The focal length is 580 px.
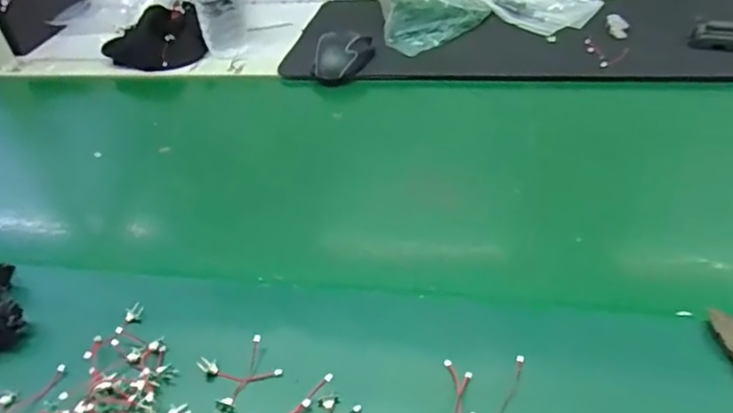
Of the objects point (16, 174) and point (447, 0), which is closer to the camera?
point (447, 0)

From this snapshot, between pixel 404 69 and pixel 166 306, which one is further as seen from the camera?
pixel 404 69

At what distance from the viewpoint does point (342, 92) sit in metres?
0.79

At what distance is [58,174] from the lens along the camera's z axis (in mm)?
1150

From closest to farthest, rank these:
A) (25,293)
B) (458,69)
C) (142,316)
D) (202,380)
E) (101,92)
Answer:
1. (202,380)
2. (142,316)
3. (25,293)
4. (458,69)
5. (101,92)

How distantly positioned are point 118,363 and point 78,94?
0.73 m

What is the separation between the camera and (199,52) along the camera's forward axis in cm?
92.1

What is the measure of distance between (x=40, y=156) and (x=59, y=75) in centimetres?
21.8

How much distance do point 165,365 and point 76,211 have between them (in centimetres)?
89.1

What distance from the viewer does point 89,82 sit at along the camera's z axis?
3.336ft

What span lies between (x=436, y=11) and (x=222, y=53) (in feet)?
1.12

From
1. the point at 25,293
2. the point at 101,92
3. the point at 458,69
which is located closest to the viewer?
the point at 25,293

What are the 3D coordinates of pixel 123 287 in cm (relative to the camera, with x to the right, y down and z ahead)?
(-21.5, 7.2, 51.1)

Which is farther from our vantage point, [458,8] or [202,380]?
[458,8]

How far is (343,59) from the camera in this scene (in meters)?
0.80

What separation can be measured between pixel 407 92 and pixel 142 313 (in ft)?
1.47

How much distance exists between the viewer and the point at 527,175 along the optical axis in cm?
71.3

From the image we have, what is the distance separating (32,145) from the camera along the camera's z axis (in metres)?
1.09

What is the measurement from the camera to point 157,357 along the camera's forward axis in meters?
0.46

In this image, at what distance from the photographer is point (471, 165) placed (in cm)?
72.2

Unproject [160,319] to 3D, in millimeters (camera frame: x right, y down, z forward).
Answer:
(-175, 97, 492)

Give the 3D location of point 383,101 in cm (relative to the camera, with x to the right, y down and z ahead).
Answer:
(2.3, -13.9, 76.9)

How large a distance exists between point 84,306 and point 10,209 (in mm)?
849
